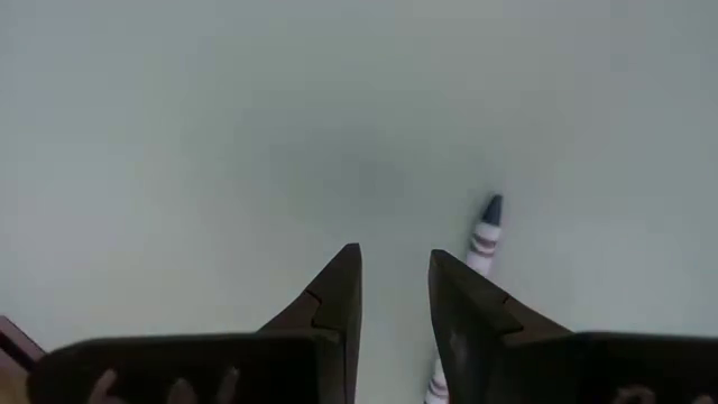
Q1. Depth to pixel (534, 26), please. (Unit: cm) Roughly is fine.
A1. 11 cm

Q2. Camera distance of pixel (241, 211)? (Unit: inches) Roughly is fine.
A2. 5 in

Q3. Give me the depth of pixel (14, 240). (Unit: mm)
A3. 133 mm

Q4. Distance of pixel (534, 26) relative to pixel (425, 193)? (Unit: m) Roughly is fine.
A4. 0.06 m

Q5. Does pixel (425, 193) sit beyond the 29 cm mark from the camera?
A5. No

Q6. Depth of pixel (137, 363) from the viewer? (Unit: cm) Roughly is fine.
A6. 4 cm

